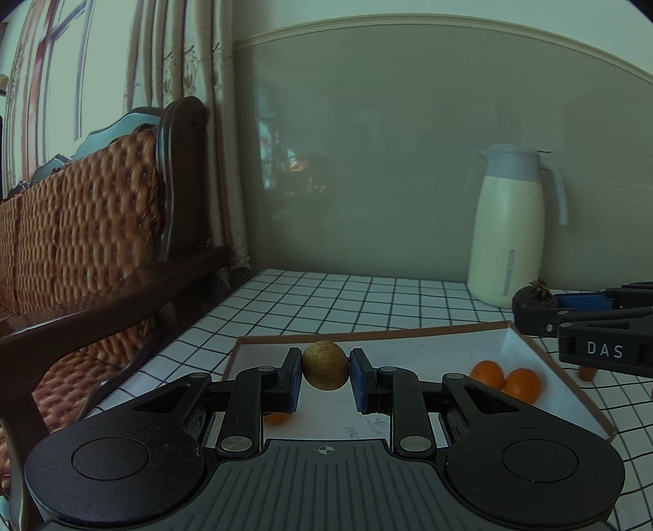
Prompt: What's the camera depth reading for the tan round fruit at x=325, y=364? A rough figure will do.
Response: The z-distance from the camera to the tan round fruit at x=325, y=364 is 13 cm.

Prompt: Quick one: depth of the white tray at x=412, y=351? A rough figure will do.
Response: Judging by eye, the white tray at x=412, y=351 is 33 cm from the camera.

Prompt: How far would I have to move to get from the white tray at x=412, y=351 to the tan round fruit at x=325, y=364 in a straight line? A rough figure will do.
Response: The actual distance between the white tray at x=412, y=351 and the tan round fruit at x=325, y=364 is close to 23 cm.

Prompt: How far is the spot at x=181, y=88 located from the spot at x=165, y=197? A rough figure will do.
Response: The distance from the spot at x=181, y=88 to the spot at x=165, y=197 is 29 cm.

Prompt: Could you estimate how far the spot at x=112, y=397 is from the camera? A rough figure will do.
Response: The distance between the lens and the spot at x=112, y=397 is 27 cm.

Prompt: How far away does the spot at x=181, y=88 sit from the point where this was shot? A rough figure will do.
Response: The picture puts the spot at x=181, y=88 at a depth of 55 cm.

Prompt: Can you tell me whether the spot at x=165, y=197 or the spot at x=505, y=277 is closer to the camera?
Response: When the spot at x=165, y=197 and the spot at x=505, y=277 are compared by distance to the camera, the closer is the spot at x=505, y=277.

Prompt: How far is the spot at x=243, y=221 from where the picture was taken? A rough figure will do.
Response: The range from the camera to the spot at x=243, y=221 is 67 cm.

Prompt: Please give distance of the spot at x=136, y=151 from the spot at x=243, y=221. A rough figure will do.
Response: Taking depth into account, the spot at x=136, y=151 and the spot at x=243, y=221 are 30 cm apart.

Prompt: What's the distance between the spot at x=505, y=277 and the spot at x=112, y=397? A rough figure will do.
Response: distance from the spot at x=505, y=277 to the spot at x=112, y=397 is roughly 58 cm

